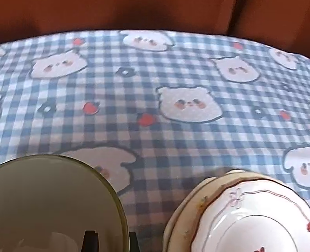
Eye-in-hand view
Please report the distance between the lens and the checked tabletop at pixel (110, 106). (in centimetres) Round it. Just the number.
34

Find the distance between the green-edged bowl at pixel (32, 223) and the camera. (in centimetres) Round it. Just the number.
13

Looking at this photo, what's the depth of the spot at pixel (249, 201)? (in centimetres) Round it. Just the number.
23

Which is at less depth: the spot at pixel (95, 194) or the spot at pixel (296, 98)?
spot at pixel (95, 194)

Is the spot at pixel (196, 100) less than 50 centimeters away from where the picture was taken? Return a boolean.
true

